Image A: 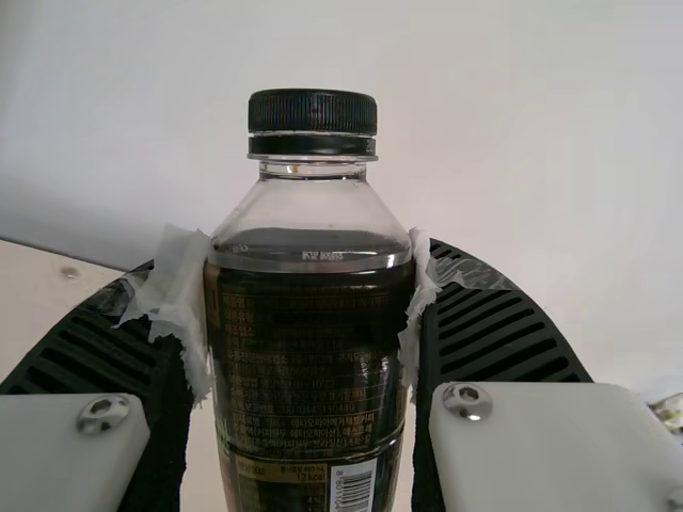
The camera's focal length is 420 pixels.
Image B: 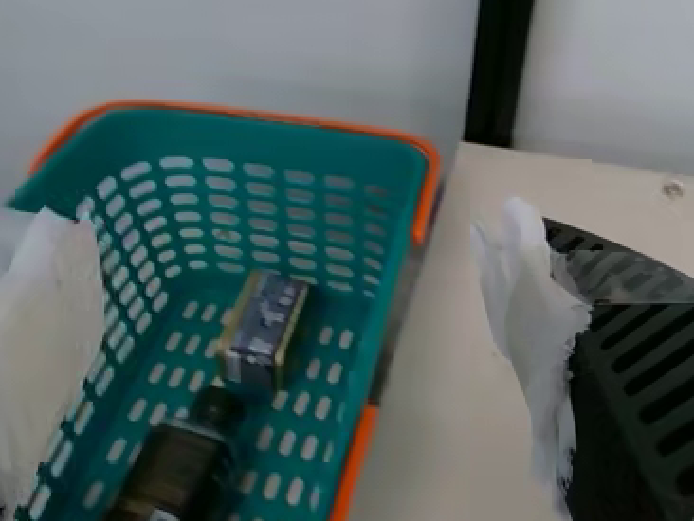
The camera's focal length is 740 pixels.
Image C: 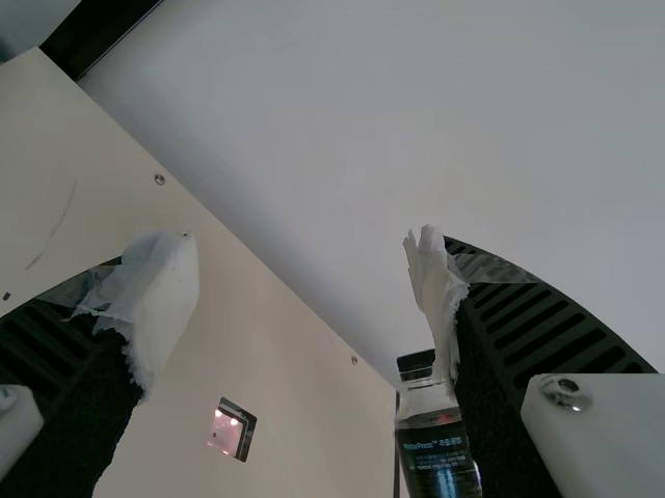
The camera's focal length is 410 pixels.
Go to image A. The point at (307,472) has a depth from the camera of 103mm.
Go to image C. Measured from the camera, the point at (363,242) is 600mm away.
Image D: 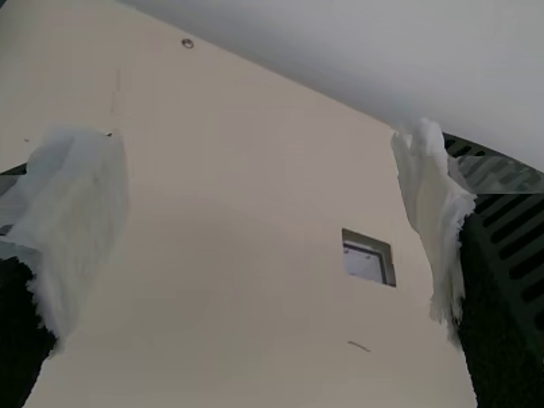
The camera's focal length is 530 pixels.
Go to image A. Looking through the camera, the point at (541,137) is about 480mm away.
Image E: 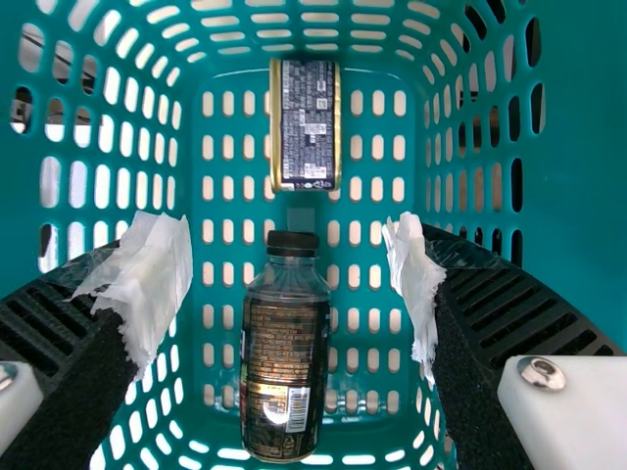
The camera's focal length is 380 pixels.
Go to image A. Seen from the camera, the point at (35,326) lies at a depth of 382mm.
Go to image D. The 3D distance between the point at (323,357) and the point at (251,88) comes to 299mm.
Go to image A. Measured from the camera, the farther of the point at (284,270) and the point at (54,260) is the point at (54,260).
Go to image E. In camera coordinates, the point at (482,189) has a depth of 212mm.
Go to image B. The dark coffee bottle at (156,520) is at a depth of 467mm.
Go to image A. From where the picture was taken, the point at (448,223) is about 564mm away.
